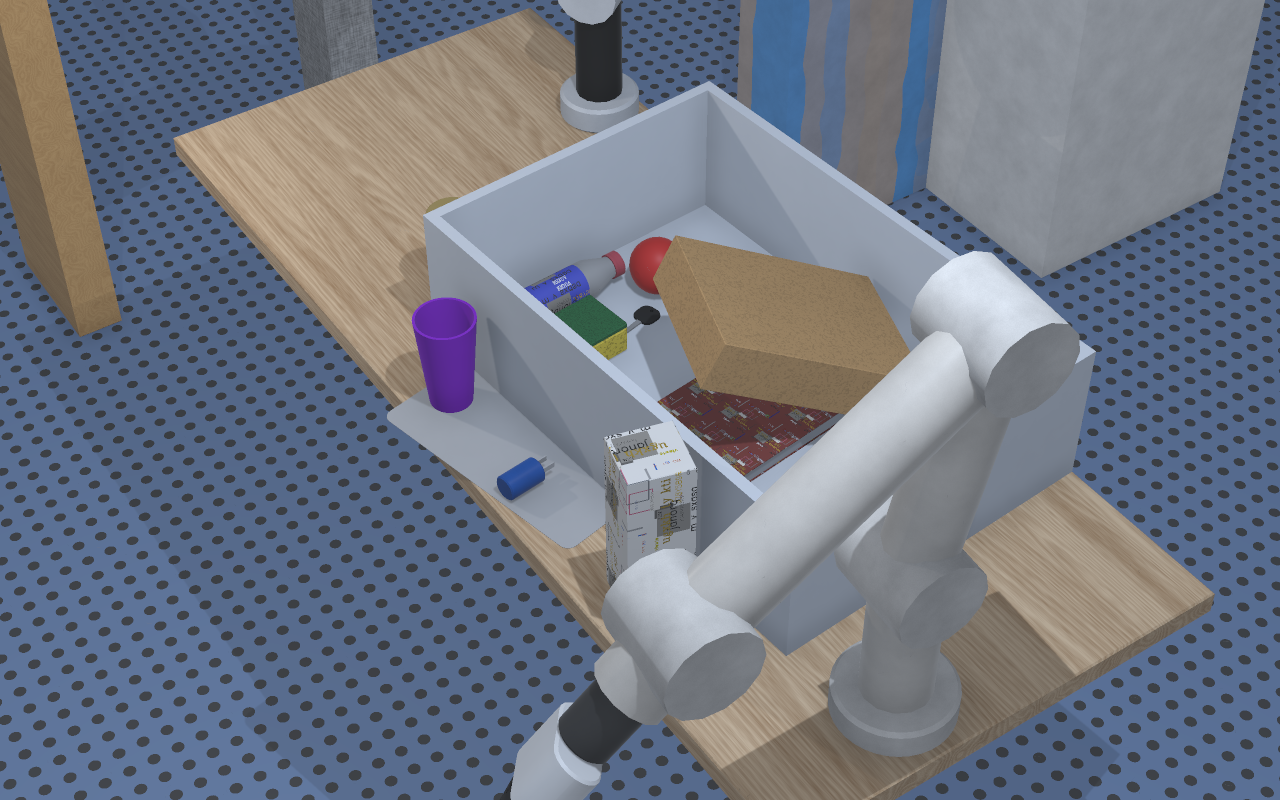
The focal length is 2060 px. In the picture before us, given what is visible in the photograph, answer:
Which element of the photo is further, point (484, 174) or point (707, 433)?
point (484, 174)

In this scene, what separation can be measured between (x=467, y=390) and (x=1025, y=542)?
611 mm

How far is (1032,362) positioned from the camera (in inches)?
63.75

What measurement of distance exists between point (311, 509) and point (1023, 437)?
1.567 meters

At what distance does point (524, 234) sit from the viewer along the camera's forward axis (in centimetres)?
231.6

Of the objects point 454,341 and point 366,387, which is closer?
point 454,341

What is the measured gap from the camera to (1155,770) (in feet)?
9.658

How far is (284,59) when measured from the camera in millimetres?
4253

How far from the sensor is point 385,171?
2.552m

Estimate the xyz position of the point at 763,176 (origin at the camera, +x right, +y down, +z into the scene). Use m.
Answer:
(0.142, -0.256, 2.368)

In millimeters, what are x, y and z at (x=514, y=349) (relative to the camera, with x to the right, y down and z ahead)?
(-132, -53, 2179)

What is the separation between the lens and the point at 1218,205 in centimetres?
388.8

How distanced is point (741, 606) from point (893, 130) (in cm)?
228.2

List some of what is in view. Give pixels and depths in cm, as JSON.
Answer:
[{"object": "plug", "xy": [522, 477], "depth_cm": 213.0}]

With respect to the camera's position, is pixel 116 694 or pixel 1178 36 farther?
pixel 1178 36

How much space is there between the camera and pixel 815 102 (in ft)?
11.802

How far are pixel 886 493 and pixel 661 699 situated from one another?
0.241 metres

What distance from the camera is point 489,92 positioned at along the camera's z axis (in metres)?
2.674
